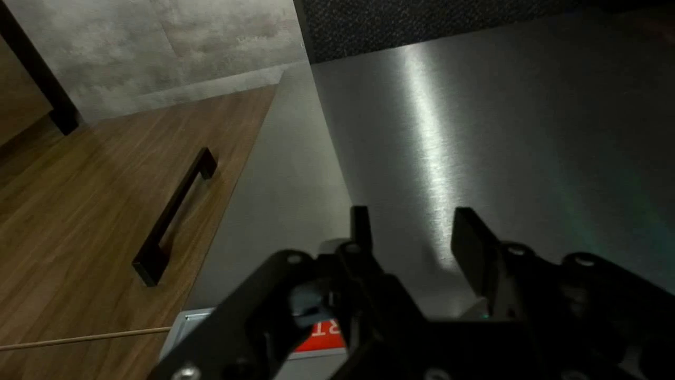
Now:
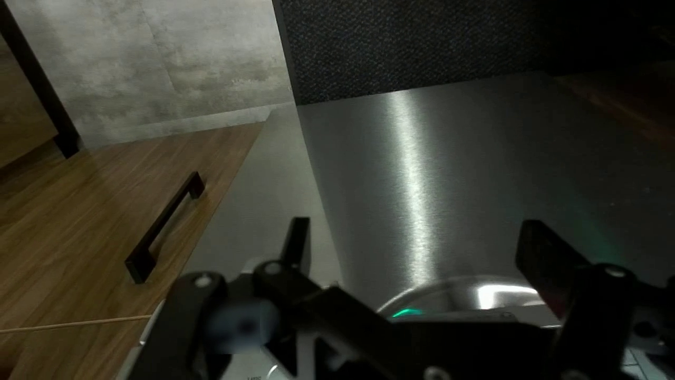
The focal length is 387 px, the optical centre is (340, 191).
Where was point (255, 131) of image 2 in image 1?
[268, 96]
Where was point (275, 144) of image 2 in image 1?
[292, 111]
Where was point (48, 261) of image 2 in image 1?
[50, 258]
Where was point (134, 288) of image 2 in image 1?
[146, 292]
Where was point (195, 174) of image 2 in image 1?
[205, 150]
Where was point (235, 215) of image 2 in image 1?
[256, 200]
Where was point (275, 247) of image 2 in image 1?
[307, 241]
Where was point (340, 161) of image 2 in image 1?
[371, 128]
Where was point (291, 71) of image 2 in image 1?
[303, 24]
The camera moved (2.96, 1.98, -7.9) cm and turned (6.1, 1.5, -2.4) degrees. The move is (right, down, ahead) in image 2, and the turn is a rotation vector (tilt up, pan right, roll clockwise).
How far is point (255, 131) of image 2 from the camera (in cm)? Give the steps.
Match in image 1: (268, 96)
Lens distortion: small
Corrected for the turn = (268, 96) rotated by (-6.1, -1.5, 2.4) degrees = (262, 135)
Parallax in x = 262 - 255 = 7 px, too small to triangulate
Estimated depth ~ 84.7 cm
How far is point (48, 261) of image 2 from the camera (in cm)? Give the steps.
Match in image 1: (50, 258)
Lens distortion: small
Corrected for the turn = (50, 258) rotated by (-6.1, -1.5, 2.4) degrees = (23, 290)
Parallax in y = 290 - 261 = 29 px
Pixels from centre = 290 - 191 = 99 px
Depth = (focal length * move down - pixels from centre * move ahead) / parallax = (387 * 1.98 - 99 * (-7.9)) / 29 = (766.26 - (-782.1)) / 29 = 1548.36 / 29 = 53.4 cm
